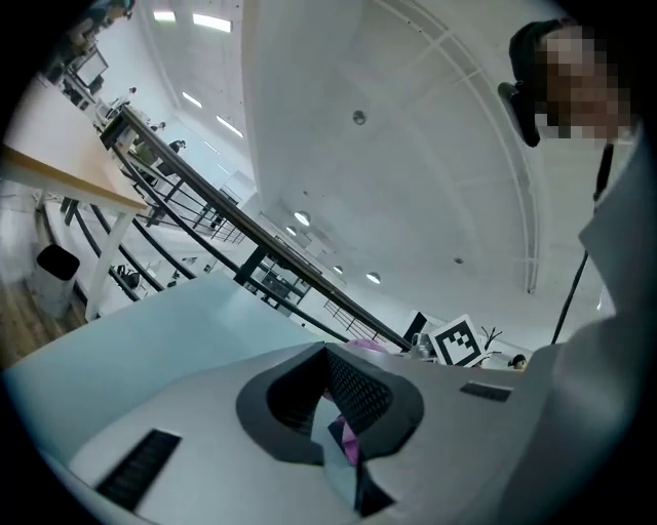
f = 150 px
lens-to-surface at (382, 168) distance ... 2.6 m
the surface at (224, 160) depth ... 3.8 m
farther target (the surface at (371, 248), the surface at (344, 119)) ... the surface at (371, 248)
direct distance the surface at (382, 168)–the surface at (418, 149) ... 0.8 m
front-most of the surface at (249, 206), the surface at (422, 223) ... the surface at (422, 223)
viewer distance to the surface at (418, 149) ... 1.9 m
